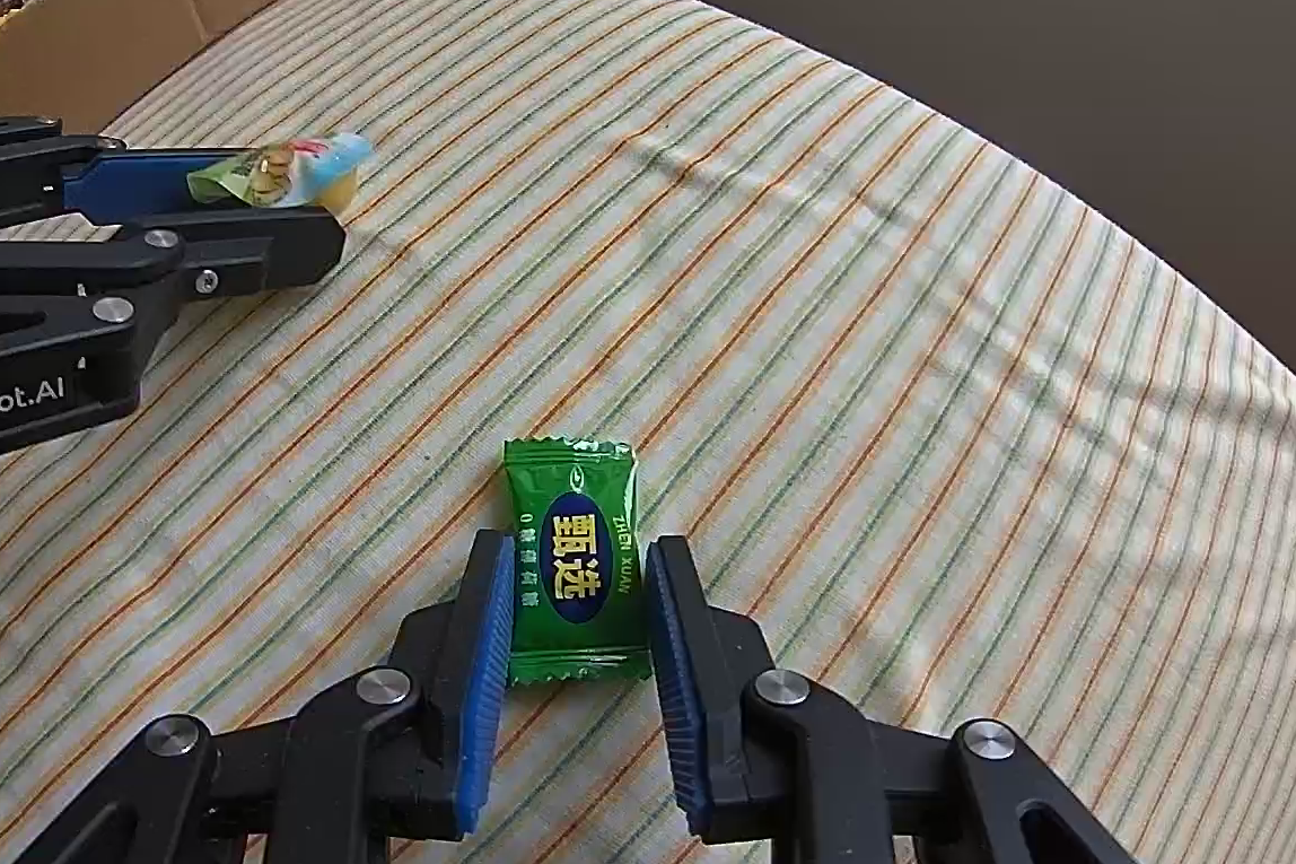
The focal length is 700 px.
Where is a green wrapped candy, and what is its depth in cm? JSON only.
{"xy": [569, 502], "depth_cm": 12.3}
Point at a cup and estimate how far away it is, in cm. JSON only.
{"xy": [281, 174], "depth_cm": 14.1}
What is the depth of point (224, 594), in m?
0.124
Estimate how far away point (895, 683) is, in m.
0.111
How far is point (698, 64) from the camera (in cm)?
19.5
